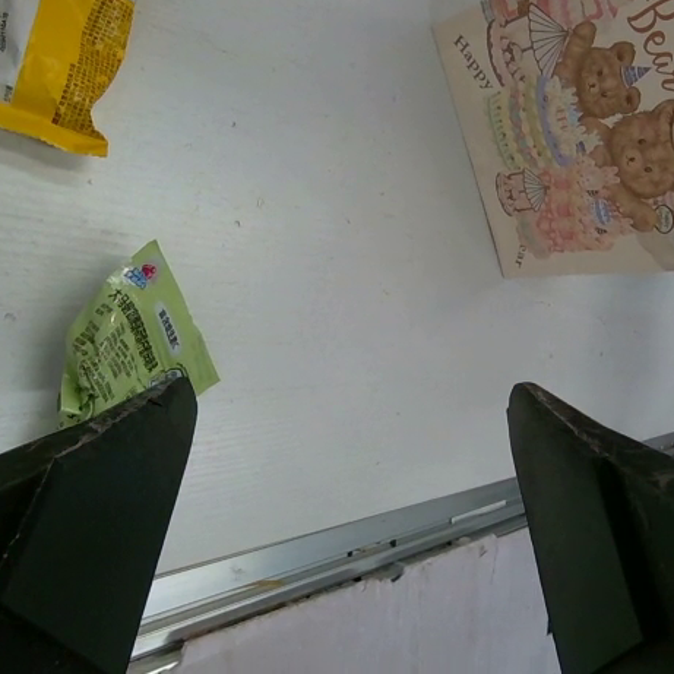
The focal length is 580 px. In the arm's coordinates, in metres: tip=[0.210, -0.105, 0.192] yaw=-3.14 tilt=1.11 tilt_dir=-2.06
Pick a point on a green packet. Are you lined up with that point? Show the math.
Green packet: at (135, 338)
Spot straight below the gripper: (134, 372)
Gap right in the image ≈ 0.001 m
Gap up in the image ≈ 0.015 m
Image right, in the arm's axes = (cos(yaw), sin(yaw)) = (cos(-3.14), sin(-3.14)) = (-1.000, -0.002)
Image up, in the arm's axes = (-sin(yaw), cos(yaw)) = (0.002, -1.000)
Move = gap right × image right + gap up × image up = 0.001 × (-1.000, -0.002) + 0.015 × (0.002, -1.000) = (-0.001, -0.015) m
Goal = tip + move = (0.210, -0.105) + (-0.001, -0.015) = (0.209, -0.120) m
Length of the move = √((-0.001)² + (-0.015)²) = 0.015 m
Lined up (within 0.02 m)? 0.015 < 0.02, so yes
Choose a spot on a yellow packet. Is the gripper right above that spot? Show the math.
Yellow packet: at (44, 51)
Spot straight below the gripper: (134, 372)
Gap right in the image ≈ -0.039 m
Gap up in the image ≈ 0.135 m
Image right, in the arm's axes = (cos(yaw), sin(yaw)) = (cos(-3.14), sin(-3.14)) = (-1.000, -0.002)
Image up, in the arm's axes = (-sin(yaw), cos(yaw)) = (0.002, -1.000)
Move = gap right × image right + gap up × image up = -0.039 × (-1.000, -0.002) + 0.135 × (0.002, -1.000) = (0.039, -0.135) m
Goal = tip + move = (0.210, -0.105) + (0.039, -0.135) = (0.249, -0.240) m
Length of the move = √(0.039² + (-0.135)²) = 0.141 m
Lined up (within 0.02 m)? 0.141 ≥ 0.02, so no
